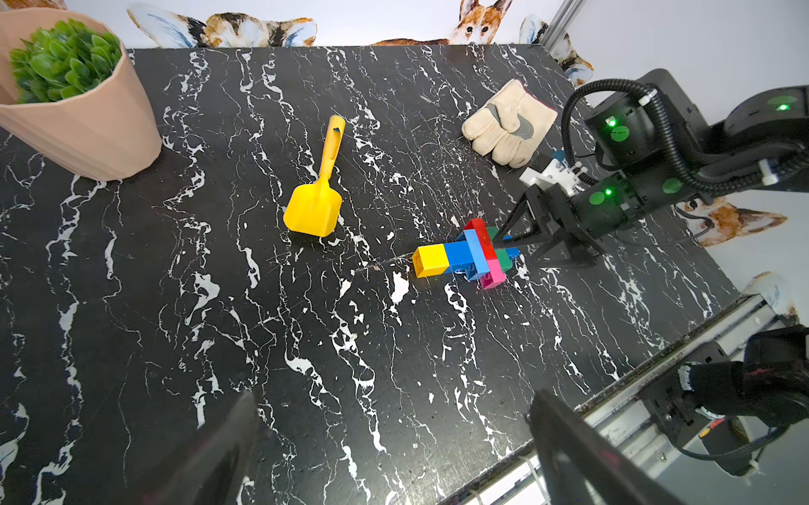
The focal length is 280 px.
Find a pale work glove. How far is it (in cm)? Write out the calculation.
Location: (507, 128)
Edge pixels: (484, 105), (536, 148)
Size in pixels = sqrt((536 - 484)**2 + (148 - 105)**2) = 67 px
True size ~ 13.3 cm
Depth = focal length * true size / size in pixels = 280 * 13.3 / 67 = 55.6 cm
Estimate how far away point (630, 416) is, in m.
0.38
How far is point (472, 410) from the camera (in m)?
0.34
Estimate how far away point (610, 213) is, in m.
0.31
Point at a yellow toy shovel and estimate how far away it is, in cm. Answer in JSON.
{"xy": [313, 209], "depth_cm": 37.3}
